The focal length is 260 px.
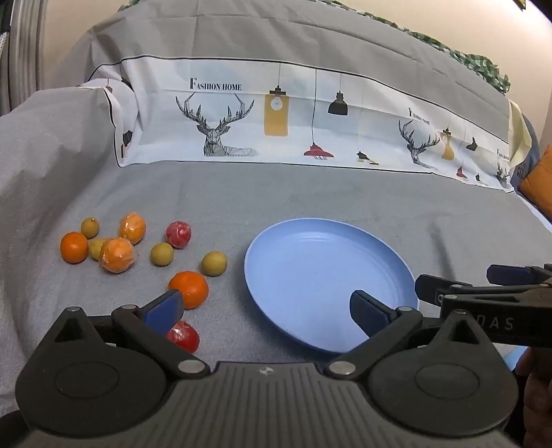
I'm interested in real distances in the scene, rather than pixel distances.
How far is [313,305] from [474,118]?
1017 mm

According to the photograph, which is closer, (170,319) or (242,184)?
(170,319)

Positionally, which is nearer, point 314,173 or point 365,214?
point 365,214

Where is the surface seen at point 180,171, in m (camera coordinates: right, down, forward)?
(-0.170, -0.115, 0.463)

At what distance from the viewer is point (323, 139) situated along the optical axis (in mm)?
653

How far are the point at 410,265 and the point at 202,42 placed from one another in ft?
2.149

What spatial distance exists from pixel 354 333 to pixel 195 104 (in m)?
0.578

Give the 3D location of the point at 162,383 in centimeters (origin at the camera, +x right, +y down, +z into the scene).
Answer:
(-2.6, 3.7, 5.1)

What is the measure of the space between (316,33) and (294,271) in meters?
0.624

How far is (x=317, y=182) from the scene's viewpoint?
50.3 cm

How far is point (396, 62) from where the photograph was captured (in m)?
0.585

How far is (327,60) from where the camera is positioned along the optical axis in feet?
1.848

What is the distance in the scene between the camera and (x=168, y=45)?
0.471 meters

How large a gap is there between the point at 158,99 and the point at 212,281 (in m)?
0.473

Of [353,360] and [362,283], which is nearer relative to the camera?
[353,360]

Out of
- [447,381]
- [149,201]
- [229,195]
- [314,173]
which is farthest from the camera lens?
[314,173]

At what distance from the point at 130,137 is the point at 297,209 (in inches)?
16.06

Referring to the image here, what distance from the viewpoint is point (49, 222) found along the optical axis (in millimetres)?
229

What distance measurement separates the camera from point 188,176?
450 mm

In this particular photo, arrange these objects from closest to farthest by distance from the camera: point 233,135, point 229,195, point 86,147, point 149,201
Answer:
1. point 86,147
2. point 149,201
3. point 229,195
4. point 233,135

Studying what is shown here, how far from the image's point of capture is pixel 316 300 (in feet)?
0.877

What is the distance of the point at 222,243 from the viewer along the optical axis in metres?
0.324

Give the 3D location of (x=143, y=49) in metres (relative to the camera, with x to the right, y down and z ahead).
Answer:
(-0.301, -0.434, 0.447)
